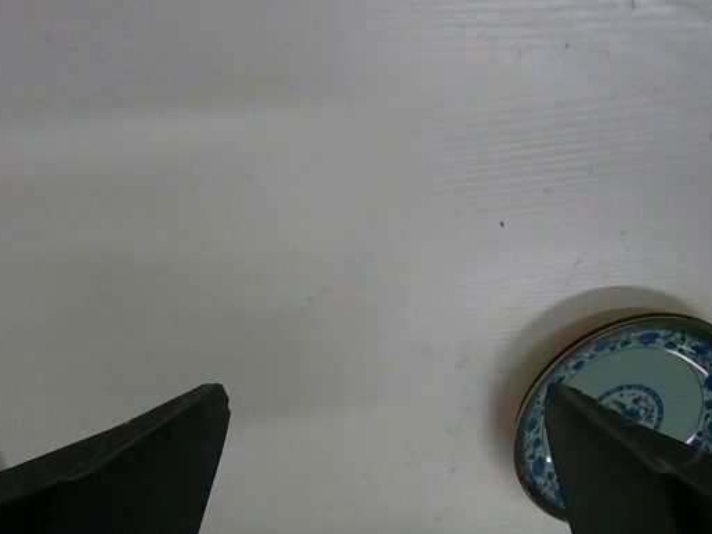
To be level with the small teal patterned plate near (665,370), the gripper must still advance 10.8 cm.
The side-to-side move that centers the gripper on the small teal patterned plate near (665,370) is 16.6 cm right.
